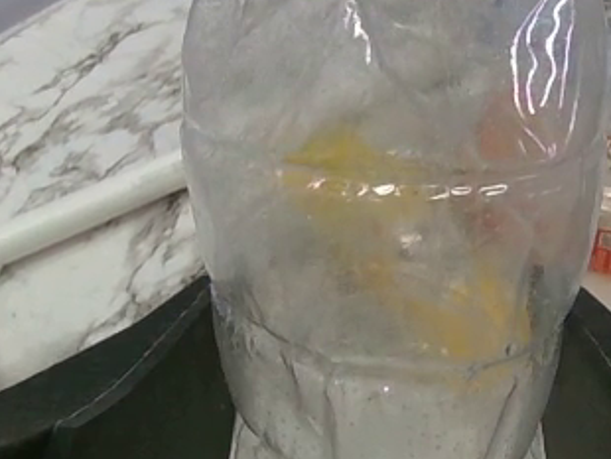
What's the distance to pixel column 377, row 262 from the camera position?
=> 3.9 inches
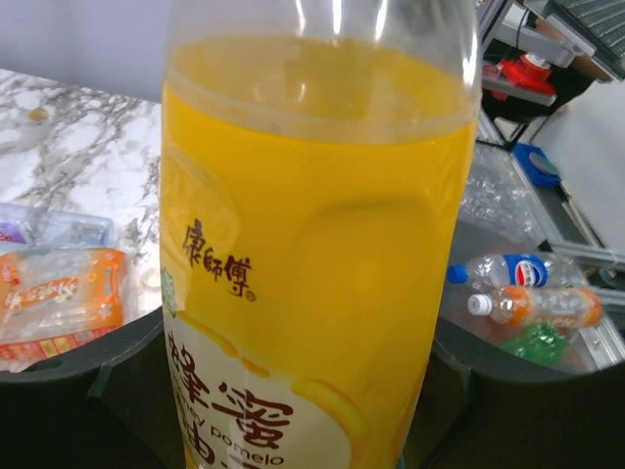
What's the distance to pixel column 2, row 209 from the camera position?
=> 18.4 inches
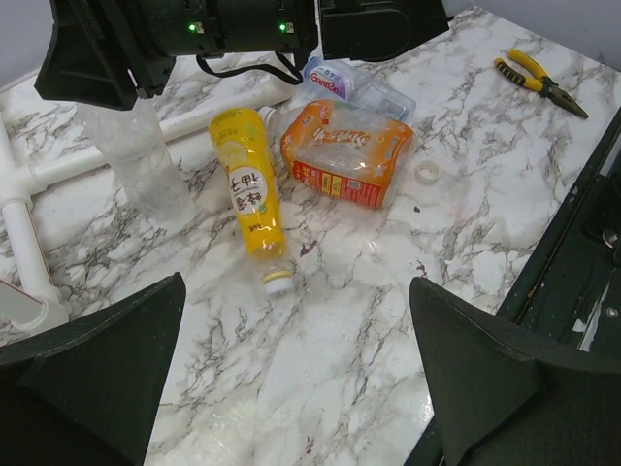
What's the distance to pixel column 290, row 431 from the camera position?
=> 13.9 inches
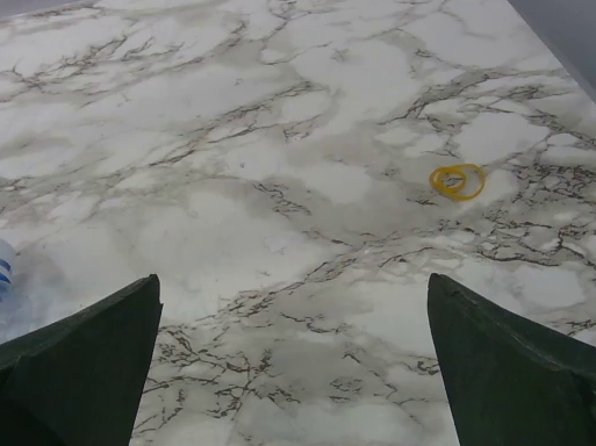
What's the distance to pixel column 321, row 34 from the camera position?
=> 14.2 inches
